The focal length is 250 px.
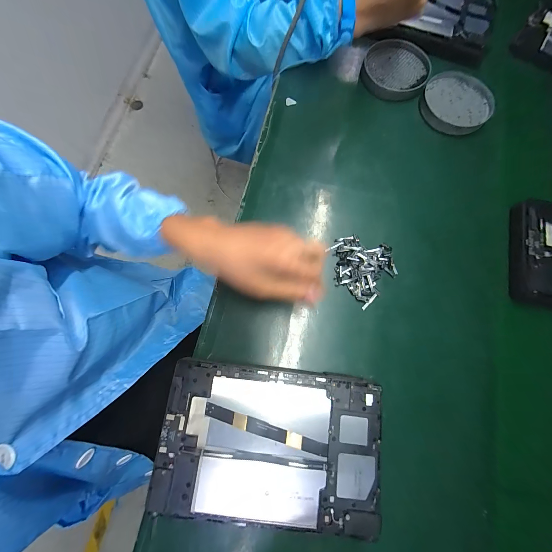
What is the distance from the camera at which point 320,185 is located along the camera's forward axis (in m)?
0.39

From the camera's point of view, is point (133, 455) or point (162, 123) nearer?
point (133, 455)

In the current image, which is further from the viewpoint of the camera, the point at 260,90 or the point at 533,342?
the point at 260,90

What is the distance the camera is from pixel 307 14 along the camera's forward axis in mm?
381

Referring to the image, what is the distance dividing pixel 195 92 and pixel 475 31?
597mm

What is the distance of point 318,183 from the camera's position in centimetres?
39.4

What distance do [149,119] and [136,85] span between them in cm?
20.6

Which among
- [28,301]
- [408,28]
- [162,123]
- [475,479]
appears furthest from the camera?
[162,123]

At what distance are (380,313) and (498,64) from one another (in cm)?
52.7

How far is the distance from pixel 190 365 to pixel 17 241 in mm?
190

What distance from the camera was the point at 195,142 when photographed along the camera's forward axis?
1380 millimetres

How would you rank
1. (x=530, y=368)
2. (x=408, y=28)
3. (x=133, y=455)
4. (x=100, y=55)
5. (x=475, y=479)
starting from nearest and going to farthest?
(x=475, y=479)
(x=530, y=368)
(x=133, y=455)
(x=408, y=28)
(x=100, y=55)

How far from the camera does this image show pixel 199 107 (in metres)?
0.67

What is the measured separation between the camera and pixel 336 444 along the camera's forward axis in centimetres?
28.1

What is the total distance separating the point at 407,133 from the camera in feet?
1.40

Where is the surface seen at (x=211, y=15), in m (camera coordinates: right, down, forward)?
(-0.104, -0.421, 0.409)

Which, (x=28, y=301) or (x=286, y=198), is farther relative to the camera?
(x=286, y=198)

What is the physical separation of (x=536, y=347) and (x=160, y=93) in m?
1.85

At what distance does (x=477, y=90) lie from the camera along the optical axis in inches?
17.42

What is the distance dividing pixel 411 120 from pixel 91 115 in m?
1.47

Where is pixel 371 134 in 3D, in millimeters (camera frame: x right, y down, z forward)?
(159, -236, 421)

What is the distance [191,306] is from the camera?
1.576ft

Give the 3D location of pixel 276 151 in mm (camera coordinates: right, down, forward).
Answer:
(1, -205, 417)
